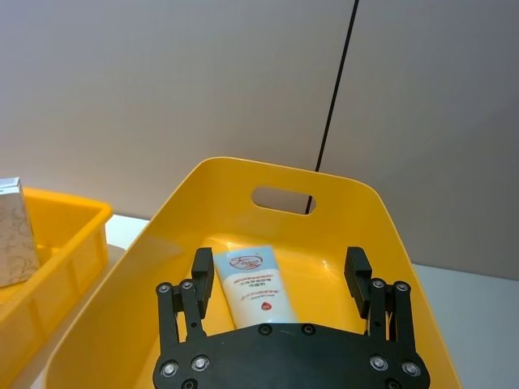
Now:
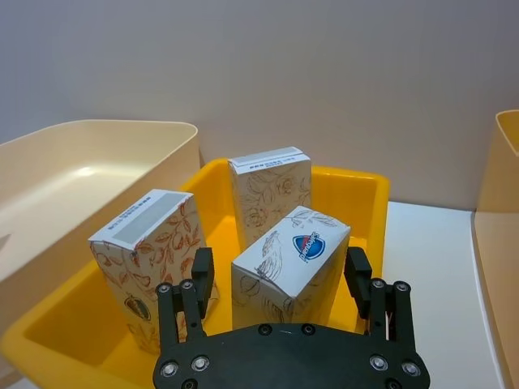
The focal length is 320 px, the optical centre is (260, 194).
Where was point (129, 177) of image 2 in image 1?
out of view
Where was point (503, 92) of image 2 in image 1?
[219, 143]
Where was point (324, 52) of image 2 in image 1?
[80, 89]
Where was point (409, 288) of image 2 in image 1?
on the gripper
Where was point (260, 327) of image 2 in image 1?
on the gripper
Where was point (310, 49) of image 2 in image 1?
[67, 85]
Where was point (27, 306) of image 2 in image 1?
out of view
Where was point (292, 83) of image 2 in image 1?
[56, 112]
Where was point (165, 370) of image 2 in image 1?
on the gripper
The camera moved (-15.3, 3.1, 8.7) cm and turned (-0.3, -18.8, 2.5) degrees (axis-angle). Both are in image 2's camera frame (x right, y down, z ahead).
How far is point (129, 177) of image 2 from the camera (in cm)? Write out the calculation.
Match in image 1: out of view, so can't triangulate
Depth ≈ 47.4 cm
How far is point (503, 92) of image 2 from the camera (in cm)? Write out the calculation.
Match in image 1: (219, 143)
Lens distortion: small
With the camera's turn undone = (219, 143) rotated by (0.3, 18.8, -2.5) degrees = (323, 140)
Shift in x = 323 − 503 = -180 px
Pixels from centre = 323 − 260 = 63 px
Depth = (focal length × move right − pixels from centre × move ahead) / shift = (320 × (-15.3) − 63 × 8.7) / (-180) = (-4896 − 548.1) / (-180) = -5444.1 / (-180) = 30.2 cm
